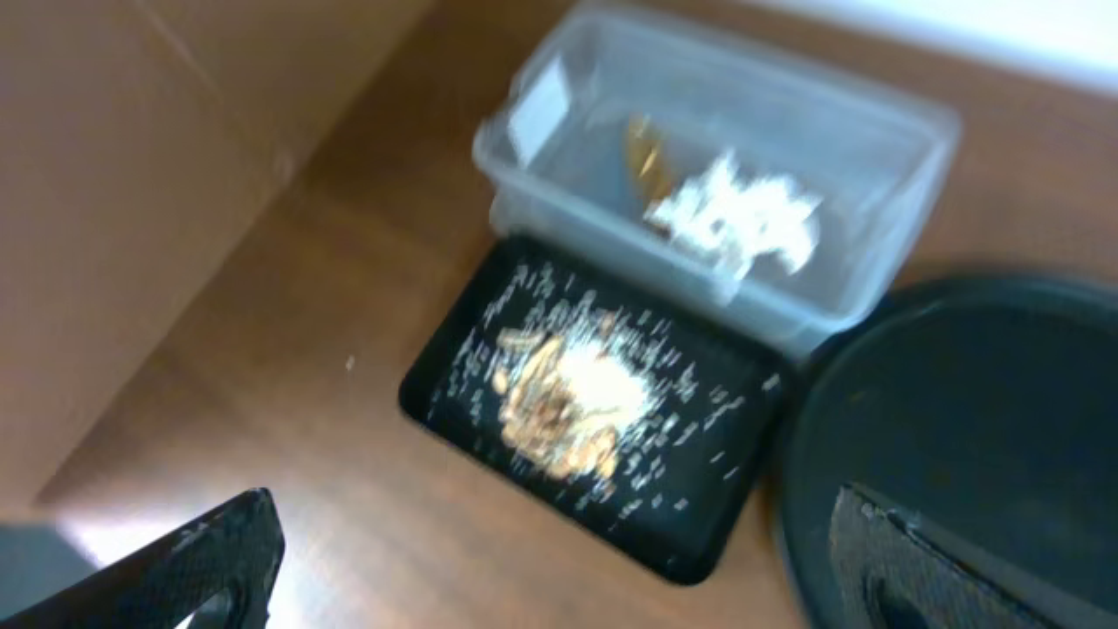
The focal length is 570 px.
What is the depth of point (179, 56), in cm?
45.2
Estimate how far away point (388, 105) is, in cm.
62.7
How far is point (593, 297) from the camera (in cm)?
50.2
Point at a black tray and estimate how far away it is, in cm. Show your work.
Position in the image: (666, 518)
Edge pixels: (458, 300), (752, 485)
Size in the image = √((752 - 458)² + (485 - 300)²) = 347 px
Physical size ≈ 27.9 cm
Distance = focal length × physical size / size in the image = 570 × 27.9 / 347 = 45.8 cm
